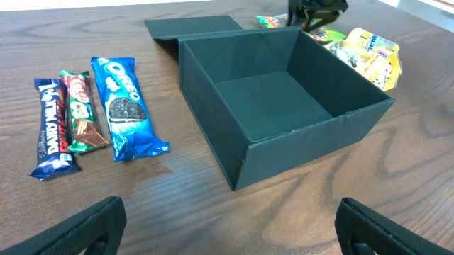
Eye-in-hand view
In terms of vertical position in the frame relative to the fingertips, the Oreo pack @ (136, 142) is further up.
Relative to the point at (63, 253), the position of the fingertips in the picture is higher.
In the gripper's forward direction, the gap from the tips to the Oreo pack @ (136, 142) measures 13.3 centimeters.
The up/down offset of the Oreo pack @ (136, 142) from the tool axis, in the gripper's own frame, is 4.4 centimeters down.
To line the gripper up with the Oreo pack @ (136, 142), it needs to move 9.3 centimeters left.
